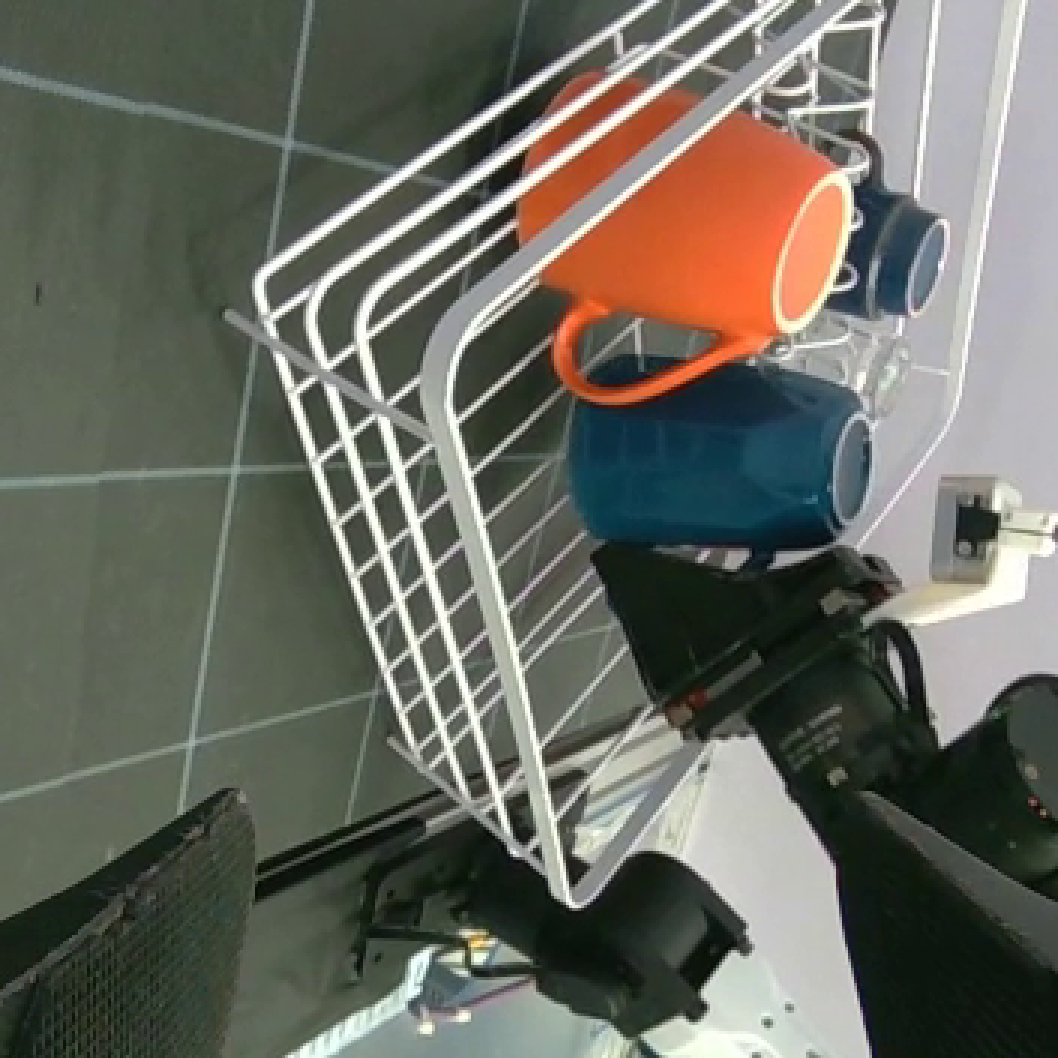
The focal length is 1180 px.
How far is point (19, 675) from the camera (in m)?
0.37
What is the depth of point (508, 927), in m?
0.63
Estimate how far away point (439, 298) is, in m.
0.46
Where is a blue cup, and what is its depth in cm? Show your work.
Location: (750, 457)
Edges: (570, 458), (870, 458)
Apparent size = 870 - 570 = 300 px
Actual size ≈ 12.3 cm
Distance = focal length * actual size / apparent size = 1180 * 12.3 / 300 = 48.4 cm
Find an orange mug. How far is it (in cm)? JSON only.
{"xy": [729, 241], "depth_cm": 40.1}
